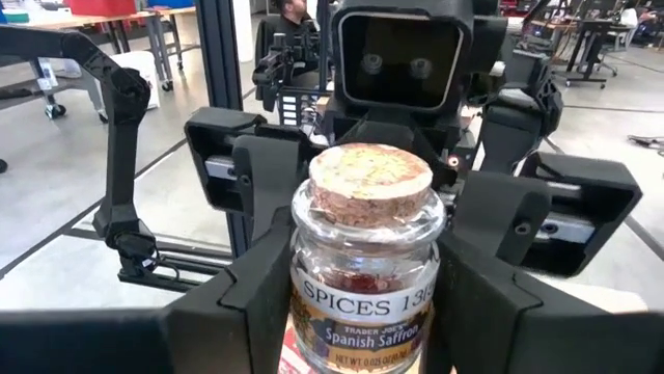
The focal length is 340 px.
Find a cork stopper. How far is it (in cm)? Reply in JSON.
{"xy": [371, 178], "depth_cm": 8.0}
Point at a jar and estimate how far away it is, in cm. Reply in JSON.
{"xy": [363, 269], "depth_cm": 7.8}
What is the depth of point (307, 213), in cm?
8.2
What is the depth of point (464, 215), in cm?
12.3
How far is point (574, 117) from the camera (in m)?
3.962
